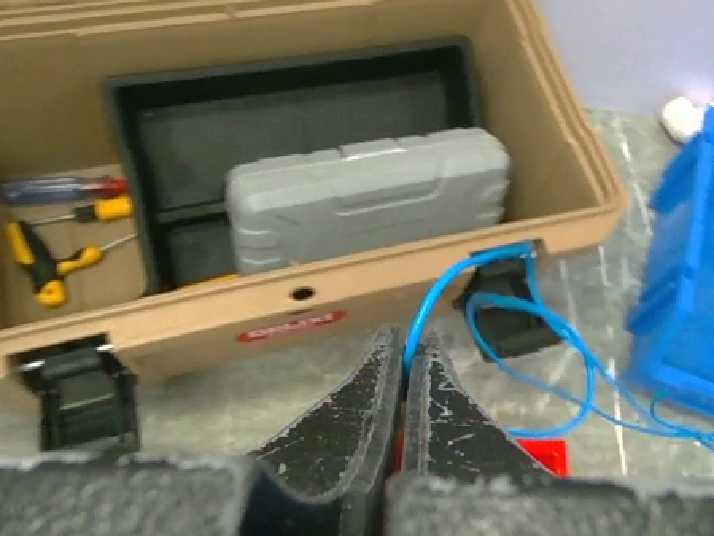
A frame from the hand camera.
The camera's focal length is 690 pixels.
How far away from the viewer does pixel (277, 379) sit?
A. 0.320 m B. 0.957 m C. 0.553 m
C. 0.553 m

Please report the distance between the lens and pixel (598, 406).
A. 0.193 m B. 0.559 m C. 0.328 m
B. 0.559 m

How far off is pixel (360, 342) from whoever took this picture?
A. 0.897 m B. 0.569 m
B. 0.569 m

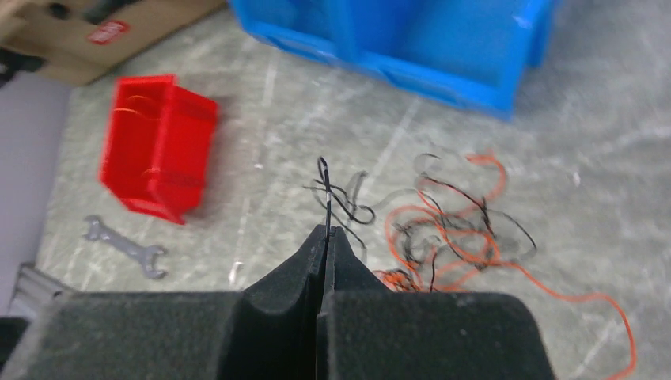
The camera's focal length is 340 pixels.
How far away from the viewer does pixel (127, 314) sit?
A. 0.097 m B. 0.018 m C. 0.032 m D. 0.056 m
C. 0.032 m

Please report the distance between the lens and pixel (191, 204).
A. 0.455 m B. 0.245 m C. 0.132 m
A. 0.455 m

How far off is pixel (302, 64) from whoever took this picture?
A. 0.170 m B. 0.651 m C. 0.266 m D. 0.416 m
D. 0.416 m

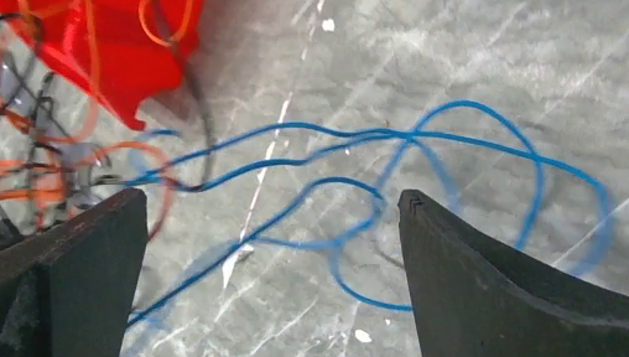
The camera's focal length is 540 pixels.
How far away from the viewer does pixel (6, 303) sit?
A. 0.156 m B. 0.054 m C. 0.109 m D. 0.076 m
D. 0.076 m

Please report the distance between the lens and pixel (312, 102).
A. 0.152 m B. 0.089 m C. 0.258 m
C. 0.258 m

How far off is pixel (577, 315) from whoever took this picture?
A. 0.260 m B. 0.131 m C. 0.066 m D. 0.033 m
C. 0.066 m

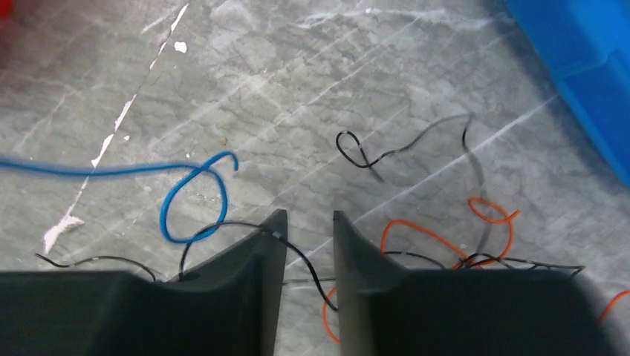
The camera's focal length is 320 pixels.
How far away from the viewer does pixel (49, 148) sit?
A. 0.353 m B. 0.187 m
B. 0.187 m

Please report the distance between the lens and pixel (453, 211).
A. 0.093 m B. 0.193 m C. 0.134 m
B. 0.193 m

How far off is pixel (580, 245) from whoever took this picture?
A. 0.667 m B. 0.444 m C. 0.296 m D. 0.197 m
D. 0.197 m

